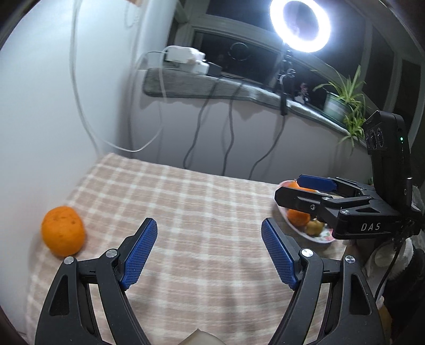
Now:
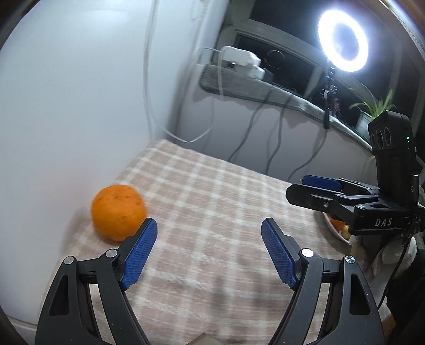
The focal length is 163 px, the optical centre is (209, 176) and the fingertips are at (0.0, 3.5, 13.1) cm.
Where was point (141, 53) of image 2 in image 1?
[67, 78]
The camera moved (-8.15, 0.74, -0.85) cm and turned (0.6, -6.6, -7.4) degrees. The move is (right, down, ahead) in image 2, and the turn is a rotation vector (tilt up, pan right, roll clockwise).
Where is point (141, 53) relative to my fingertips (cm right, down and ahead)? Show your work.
Match in image 1: (67, 78)
Lens distortion: too large to triangulate
Depth ≈ 18.0 cm
Right of the camera ≈ -10.3 cm
Down from the camera ≈ -18.6 cm
From the fingertips = (right, down, depth) - fingertips = (-10.3, -18.6, 18.0) - (0.0, 3.5, 13.1) = (-10.3, -22.1, 4.9) cm
Would the fingertips close on that exact spot? no
